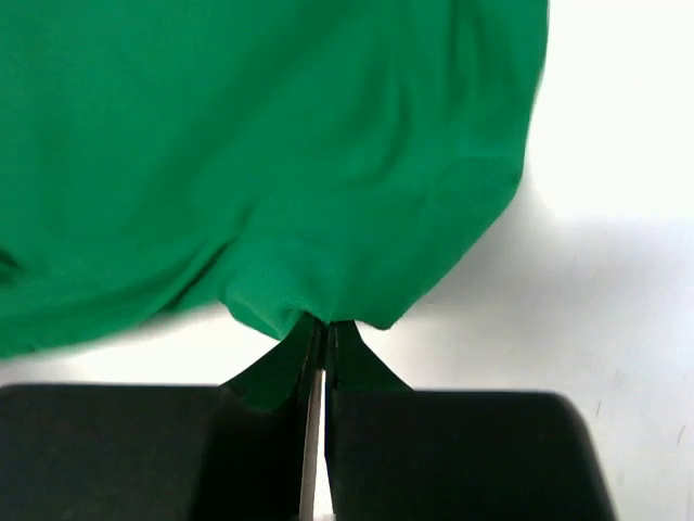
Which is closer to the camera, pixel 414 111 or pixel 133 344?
pixel 414 111

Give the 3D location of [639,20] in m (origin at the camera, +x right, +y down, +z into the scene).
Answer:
(0.164, -0.139, 0.237)

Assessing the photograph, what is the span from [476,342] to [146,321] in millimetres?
287

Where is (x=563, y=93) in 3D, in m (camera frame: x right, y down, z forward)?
(0.131, -0.105, 0.255)

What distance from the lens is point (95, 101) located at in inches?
13.54

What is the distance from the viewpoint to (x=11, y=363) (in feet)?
1.519

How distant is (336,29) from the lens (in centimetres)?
28.1

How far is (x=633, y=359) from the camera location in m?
0.277

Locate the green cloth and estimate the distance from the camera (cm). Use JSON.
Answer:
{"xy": [271, 152], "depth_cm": 31.5}

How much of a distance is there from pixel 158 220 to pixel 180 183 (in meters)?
0.037

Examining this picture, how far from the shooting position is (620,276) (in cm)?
26.8

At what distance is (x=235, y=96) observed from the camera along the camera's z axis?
30.7 centimetres

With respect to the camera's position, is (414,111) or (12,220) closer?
(414,111)

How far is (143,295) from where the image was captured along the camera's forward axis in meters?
0.358

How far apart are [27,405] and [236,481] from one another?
0.75 inches

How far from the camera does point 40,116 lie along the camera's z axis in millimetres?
359

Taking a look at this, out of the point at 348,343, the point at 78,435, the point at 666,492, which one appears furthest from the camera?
the point at 666,492

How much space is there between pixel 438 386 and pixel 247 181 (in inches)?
8.39
